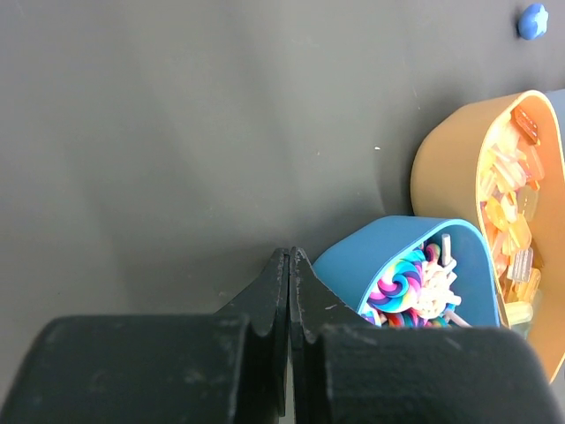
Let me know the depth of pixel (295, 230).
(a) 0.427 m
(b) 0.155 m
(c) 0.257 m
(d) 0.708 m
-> (b) 0.155 m
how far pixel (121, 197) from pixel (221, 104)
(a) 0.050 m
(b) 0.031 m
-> (a) 0.050 m
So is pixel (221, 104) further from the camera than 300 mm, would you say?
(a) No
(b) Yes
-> (a) No
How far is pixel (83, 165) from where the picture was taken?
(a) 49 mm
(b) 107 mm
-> (b) 107 mm
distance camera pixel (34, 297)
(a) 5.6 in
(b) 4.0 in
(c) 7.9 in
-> (b) 4.0 in
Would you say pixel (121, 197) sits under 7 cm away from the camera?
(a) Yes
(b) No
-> (b) No
